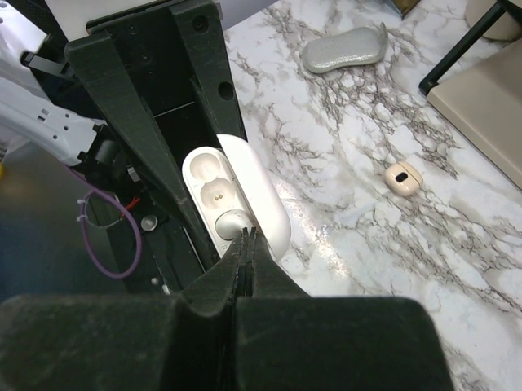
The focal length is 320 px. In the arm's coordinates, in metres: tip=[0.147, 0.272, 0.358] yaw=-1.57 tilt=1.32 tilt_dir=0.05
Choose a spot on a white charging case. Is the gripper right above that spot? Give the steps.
White charging case: at (229, 181)
Where the gripper would land: (304, 312)
Offset right in the image ≈ -0.010 m
Offset up in the image ≈ 0.029 m
Image right, in the arm's axes = (cos(yaw), sin(yaw)) = (cos(-1.57), sin(-1.57)) = (0.001, -1.000)
Image up, in the arm's axes = (-sin(yaw), cos(yaw)) = (1.000, 0.001)
Move = offset right × image right + offset up × image up = -0.010 × (0.001, -1.000) + 0.029 × (1.000, 0.001) = (0.029, 0.010) m
Goal = tip + move = (0.147, 0.272) + (0.029, 0.010) = (0.176, 0.282) m
Length of the move = √(0.029² + 0.010²) = 0.031 m
Lined up (within 0.02 m)? 0.031 ≥ 0.02, so no
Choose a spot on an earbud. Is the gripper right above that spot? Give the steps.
Earbud: at (231, 223)
Where the gripper would land: (304, 312)
Offset right in the image ≈ -0.009 m
Offset up in the image ≈ 0.007 m
Image right, in the arm's axes = (cos(yaw), sin(yaw)) = (cos(-1.57), sin(-1.57)) = (0.001, -1.000)
Image up, in the arm's axes = (-sin(yaw), cos(yaw)) = (1.000, 0.001)
Move = offset right × image right + offset up × image up = -0.009 × (0.001, -1.000) + 0.007 × (1.000, 0.001) = (0.007, 0.009) m
Goal = tip + move = (0.147, 0.272) + (0.007, 0.009) = (0.154, 0.281) m
Length of the move = √(0.007² + 0.009²) = 0.011 m
Lined up (within 0.02 m)? 0.011 < 0.02, so yes
